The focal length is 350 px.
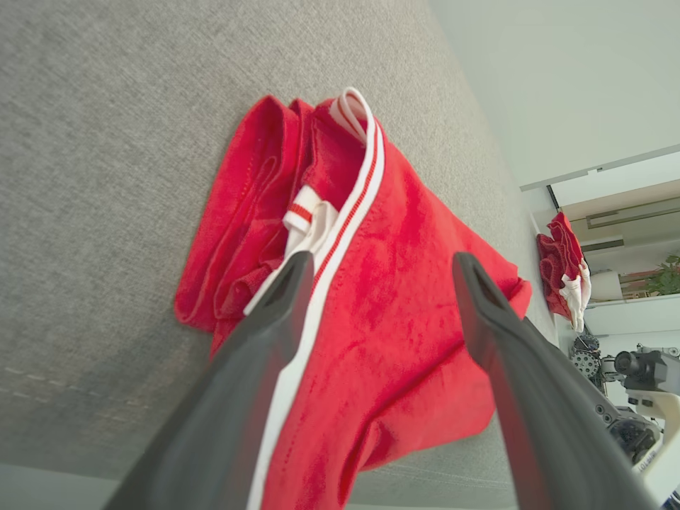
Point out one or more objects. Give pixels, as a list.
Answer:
- garment (406, 333)

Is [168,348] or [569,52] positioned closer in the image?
[168,348]

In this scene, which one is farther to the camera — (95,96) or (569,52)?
(569,52)

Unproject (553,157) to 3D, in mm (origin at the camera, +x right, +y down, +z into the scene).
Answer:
(524, -240, 797)

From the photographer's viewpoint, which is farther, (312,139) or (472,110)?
(472,110)

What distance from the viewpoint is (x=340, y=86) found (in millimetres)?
185

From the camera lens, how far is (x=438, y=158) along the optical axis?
0.857 feet

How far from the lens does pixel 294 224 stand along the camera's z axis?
0.447 feet

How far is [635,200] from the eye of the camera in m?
2.836

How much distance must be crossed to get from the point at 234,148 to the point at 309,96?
0.179 ft

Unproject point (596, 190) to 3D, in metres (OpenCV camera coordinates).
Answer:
(2.243, -0.561, 2.808)

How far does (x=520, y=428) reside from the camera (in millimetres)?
60

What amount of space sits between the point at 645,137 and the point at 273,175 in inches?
36.28

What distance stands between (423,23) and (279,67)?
8.25 inches

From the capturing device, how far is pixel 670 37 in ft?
1.719

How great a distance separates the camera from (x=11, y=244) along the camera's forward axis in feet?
0.335

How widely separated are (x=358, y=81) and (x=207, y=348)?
0.525ft

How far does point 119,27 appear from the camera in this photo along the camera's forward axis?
0.114m
